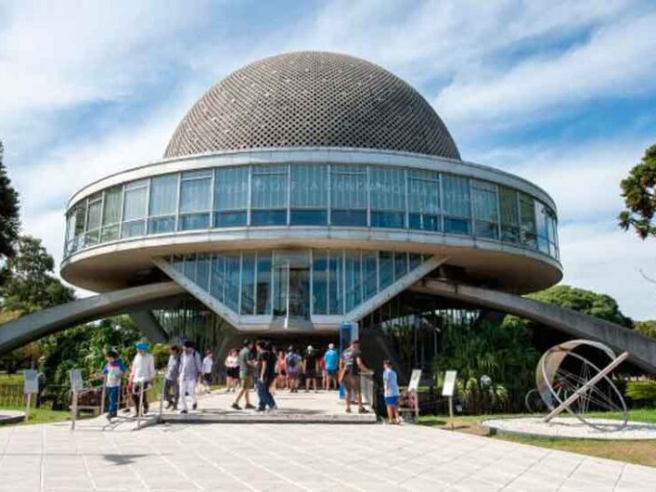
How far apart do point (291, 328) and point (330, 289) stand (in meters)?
1.85

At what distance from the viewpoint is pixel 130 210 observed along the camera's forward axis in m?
22.4

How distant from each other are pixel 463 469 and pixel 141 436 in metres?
4.57

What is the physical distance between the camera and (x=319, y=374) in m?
20.8

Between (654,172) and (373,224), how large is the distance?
26.9 feet

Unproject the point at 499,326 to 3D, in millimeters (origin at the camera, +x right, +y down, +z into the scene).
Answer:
(5923, 2770, 21861)

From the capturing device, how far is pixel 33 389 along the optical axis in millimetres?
11395

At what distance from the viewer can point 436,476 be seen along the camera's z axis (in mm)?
6257

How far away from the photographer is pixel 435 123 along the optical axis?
27725mm

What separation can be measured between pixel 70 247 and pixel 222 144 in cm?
726

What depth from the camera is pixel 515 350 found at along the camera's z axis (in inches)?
745

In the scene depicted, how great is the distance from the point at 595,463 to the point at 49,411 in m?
12.9

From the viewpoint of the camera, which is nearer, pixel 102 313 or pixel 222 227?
pixel 222 227

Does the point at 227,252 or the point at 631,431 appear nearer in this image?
the point at 631,431

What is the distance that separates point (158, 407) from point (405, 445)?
21.8 feet

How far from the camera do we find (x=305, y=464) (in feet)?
22.1

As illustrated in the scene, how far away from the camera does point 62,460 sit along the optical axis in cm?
661

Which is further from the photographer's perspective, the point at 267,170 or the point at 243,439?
the point at 267,170

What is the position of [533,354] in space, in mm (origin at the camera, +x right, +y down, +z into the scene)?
(6193, 3251, 19069)

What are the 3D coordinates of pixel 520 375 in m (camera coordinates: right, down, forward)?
(5.52, 3.71, 18.15)

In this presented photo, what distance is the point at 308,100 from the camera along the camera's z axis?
25004 mm

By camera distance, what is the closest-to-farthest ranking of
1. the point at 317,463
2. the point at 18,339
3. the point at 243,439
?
the point at 317,463
the point at 243,439
the point at 18,339

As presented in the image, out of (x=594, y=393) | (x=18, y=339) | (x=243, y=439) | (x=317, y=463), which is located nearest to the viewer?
(x=317, y=463)
